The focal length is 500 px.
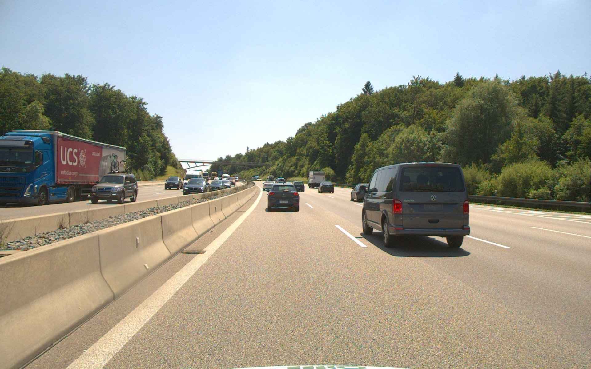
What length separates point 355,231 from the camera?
16.0 meters

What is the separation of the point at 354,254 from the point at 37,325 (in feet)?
23.5

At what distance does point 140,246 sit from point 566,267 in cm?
769

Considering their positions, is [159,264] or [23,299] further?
[159,264]

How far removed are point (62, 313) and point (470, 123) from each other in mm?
71115

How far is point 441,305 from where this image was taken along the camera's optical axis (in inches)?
248

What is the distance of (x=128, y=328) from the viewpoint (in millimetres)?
5200

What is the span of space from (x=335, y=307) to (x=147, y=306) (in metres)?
2.33

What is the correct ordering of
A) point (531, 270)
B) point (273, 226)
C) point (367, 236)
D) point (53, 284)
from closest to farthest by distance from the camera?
point (53, 284) → point (531, 270) → point (367, 236) → point (273, 226)

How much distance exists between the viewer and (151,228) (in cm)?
891

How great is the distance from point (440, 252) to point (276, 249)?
147 inches

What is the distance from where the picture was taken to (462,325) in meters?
5.49

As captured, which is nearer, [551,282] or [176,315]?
[176,315]

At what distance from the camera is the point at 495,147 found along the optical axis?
66909mm

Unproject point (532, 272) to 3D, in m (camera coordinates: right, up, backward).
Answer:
(4.11, -1.53, -8.79)

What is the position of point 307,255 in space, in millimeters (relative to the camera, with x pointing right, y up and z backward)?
(162, -1499, -10469)

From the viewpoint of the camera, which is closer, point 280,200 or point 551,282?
point 551,282

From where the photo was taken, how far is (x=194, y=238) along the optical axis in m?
12.5

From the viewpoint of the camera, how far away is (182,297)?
6704 millimetres

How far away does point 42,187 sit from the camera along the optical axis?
90.5 feet

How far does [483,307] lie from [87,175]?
3205cm

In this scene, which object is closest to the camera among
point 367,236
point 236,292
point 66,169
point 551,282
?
point 236,292

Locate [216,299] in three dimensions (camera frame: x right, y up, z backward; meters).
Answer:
(-1.11, -1.49, -6.59)
